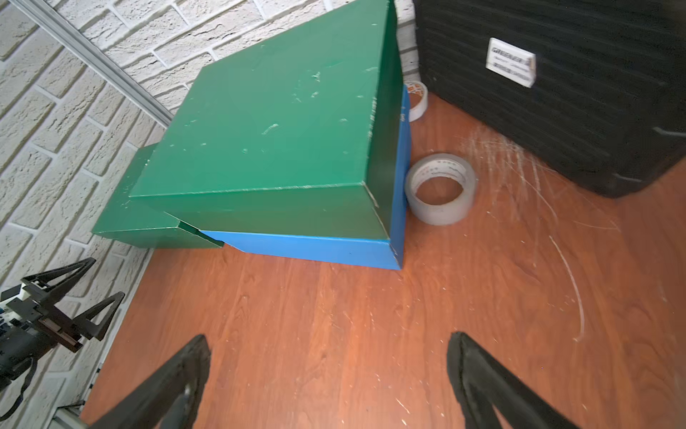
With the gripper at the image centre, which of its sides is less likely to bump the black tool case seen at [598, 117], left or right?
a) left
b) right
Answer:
a) left
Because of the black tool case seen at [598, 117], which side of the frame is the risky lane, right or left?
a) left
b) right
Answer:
b) right
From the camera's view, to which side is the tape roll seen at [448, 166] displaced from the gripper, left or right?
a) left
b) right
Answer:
b) right
